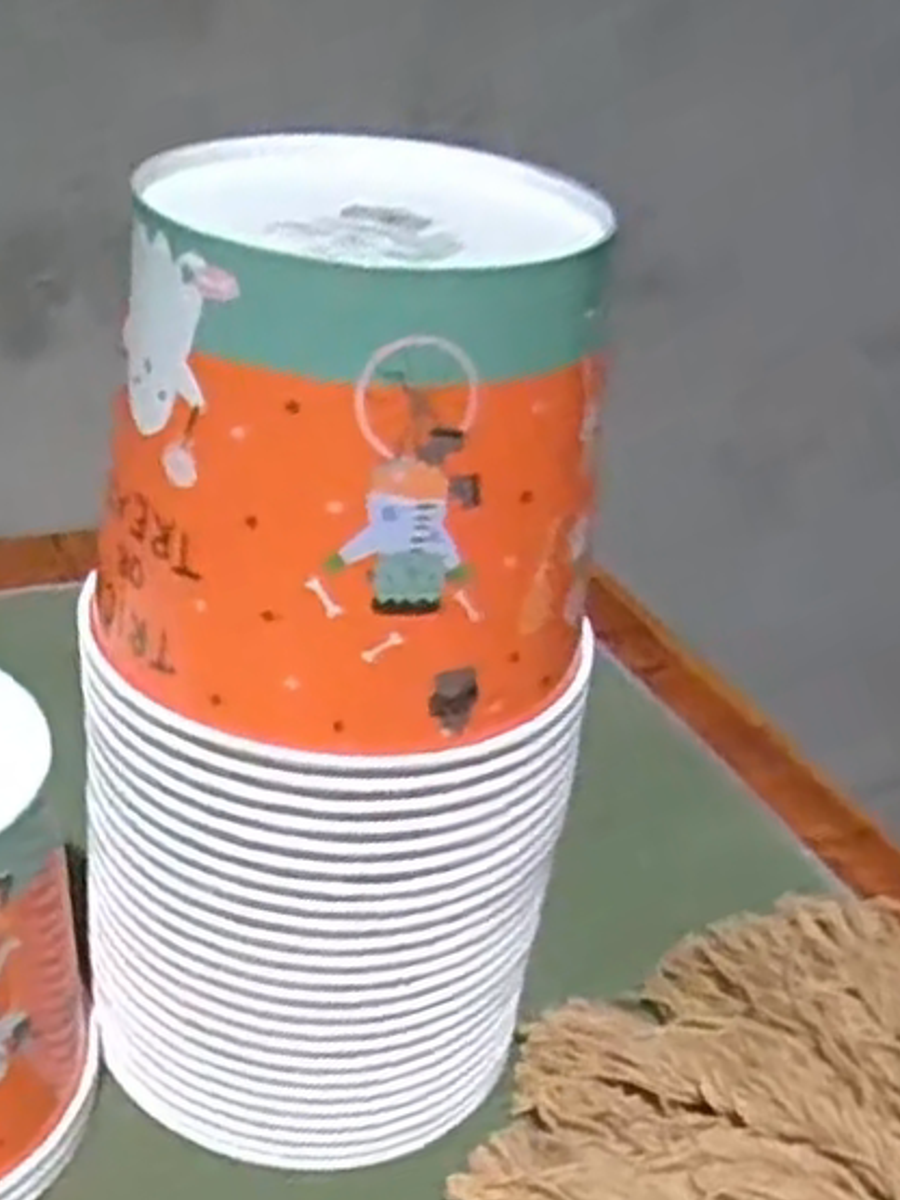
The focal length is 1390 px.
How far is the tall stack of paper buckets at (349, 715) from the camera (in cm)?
45.3
